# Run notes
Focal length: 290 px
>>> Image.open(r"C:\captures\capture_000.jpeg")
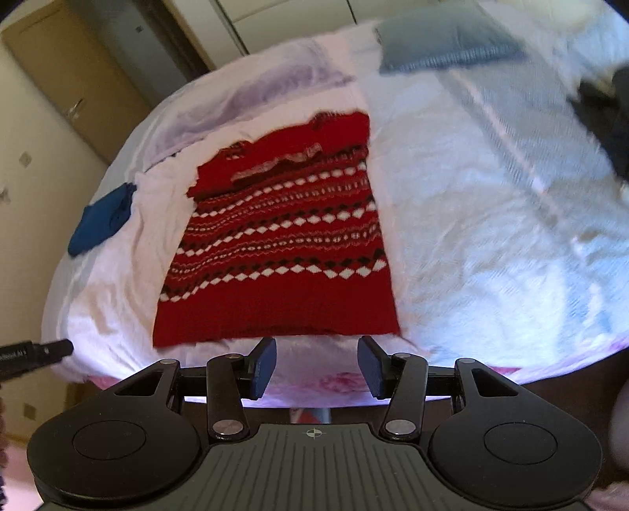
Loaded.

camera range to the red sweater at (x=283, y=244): 45.1 cm
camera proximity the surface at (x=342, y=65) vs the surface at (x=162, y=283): The surface at (x=162, y=283)
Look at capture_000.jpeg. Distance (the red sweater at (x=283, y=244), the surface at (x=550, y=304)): 39.8 cm
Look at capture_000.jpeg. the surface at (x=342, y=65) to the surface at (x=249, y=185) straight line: 50.5 cm
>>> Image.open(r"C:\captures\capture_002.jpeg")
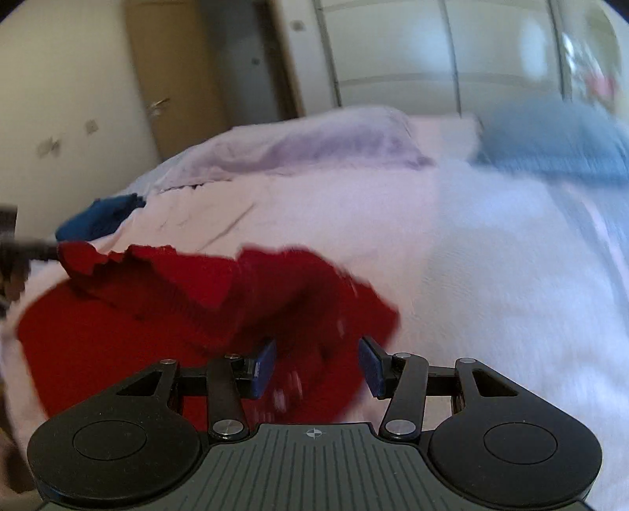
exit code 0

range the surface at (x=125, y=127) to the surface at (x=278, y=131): 151.5 cm
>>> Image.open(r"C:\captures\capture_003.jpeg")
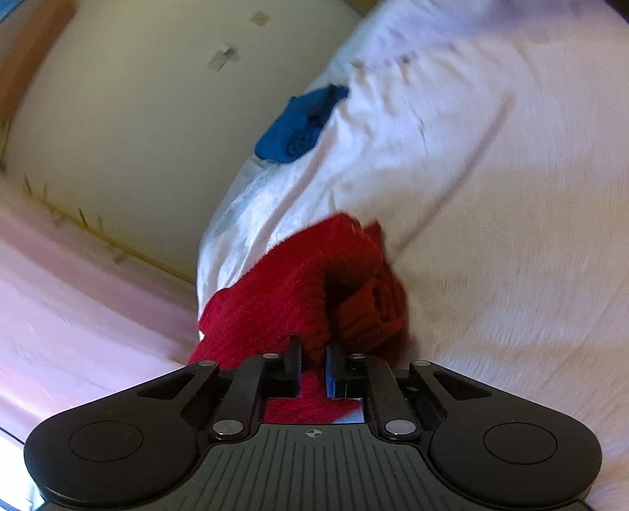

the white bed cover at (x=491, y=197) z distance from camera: 21.4 cm
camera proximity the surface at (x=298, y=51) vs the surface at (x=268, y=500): The surface at (x=268, y=500)
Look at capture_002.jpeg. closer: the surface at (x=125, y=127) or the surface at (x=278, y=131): The surface at (x=278, y=131)
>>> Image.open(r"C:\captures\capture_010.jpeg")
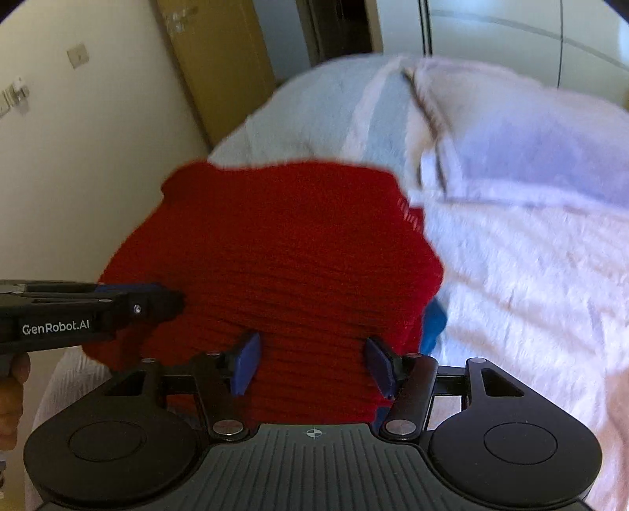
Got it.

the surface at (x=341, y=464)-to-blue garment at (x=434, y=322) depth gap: 17.4 cm
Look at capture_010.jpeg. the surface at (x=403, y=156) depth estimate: 38.1 cm
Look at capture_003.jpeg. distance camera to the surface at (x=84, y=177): 120.0 cm
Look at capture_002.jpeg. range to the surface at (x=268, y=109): 226.5 cm
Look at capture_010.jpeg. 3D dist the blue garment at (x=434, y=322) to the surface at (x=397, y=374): 14.6 cm
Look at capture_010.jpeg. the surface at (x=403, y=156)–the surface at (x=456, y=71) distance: 27.1 cm
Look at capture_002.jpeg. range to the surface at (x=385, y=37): 145.0 cm
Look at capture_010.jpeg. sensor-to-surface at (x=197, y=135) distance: 141.5 cm
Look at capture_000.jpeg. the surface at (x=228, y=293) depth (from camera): 43.4 cm
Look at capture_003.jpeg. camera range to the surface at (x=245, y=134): 150.1 cm
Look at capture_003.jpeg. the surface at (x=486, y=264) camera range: 19.6 cm
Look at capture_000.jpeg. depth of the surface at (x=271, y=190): 52.6 cm
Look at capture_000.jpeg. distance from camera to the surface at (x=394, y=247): 39.0 cm
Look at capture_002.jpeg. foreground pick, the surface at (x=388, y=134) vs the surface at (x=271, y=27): The surface at (x=388, y=134)
